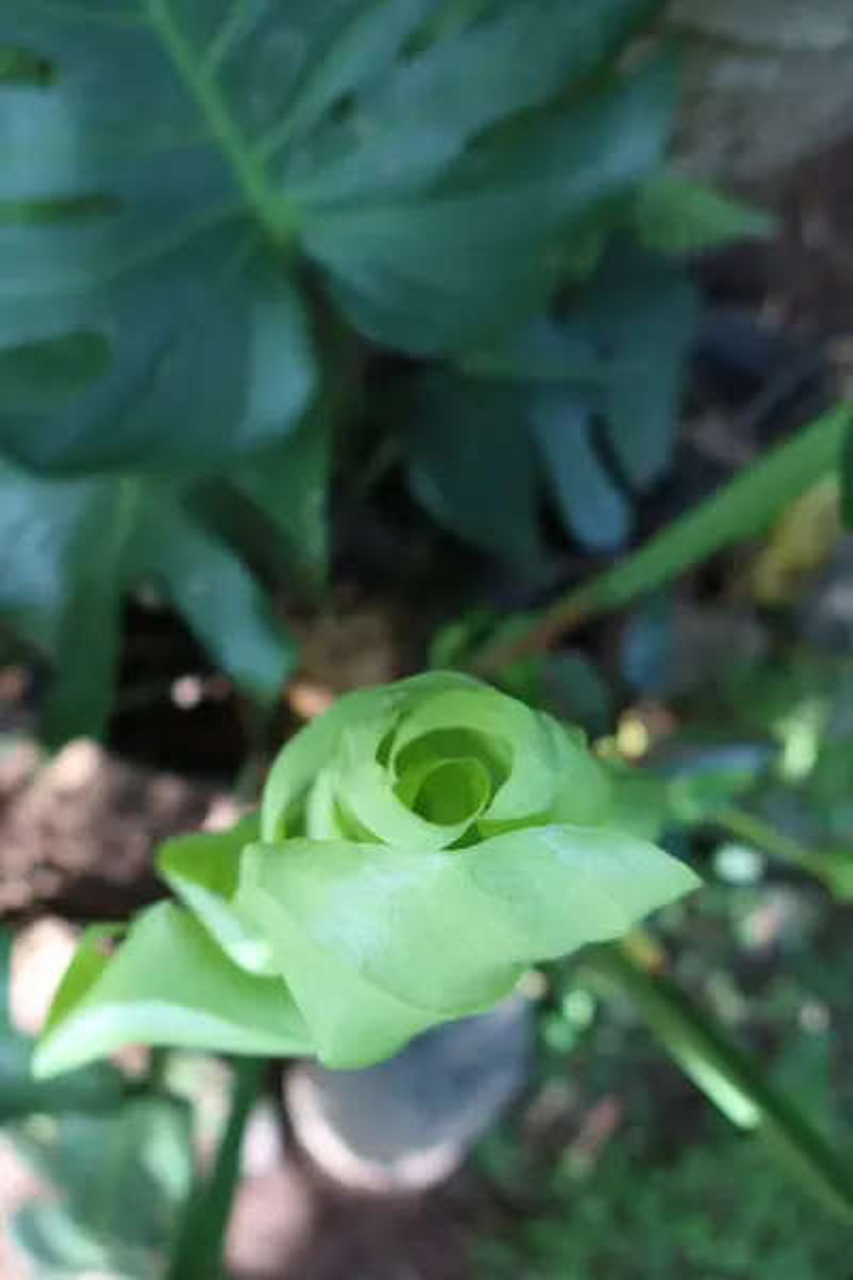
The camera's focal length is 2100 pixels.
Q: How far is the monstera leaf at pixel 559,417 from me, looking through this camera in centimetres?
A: 105.0 cm
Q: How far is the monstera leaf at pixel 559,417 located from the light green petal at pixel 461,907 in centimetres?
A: 54.1 cm
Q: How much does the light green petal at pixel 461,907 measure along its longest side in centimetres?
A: 11.6 cm
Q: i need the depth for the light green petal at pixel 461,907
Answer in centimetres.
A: 54.3 cm
